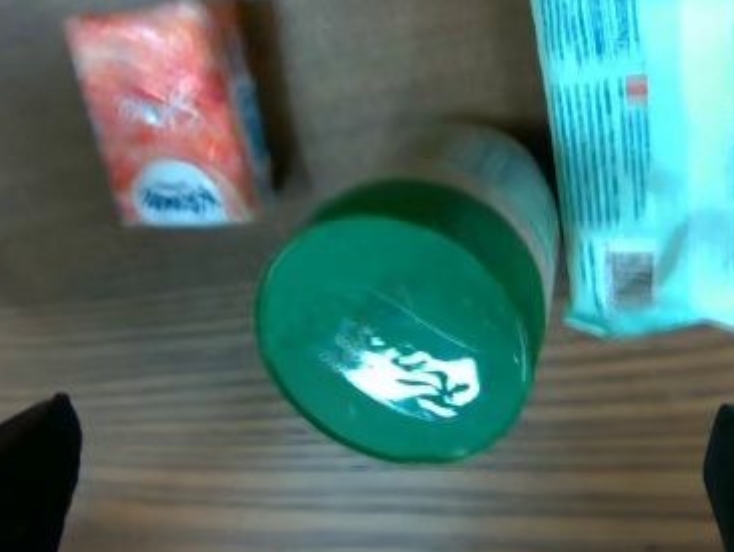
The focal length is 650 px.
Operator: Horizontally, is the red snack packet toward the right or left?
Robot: Left.
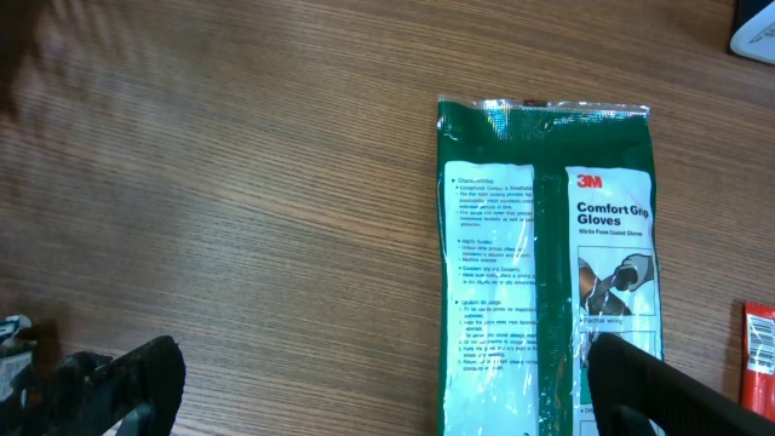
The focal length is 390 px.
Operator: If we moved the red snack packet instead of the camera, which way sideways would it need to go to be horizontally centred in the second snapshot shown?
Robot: Left.
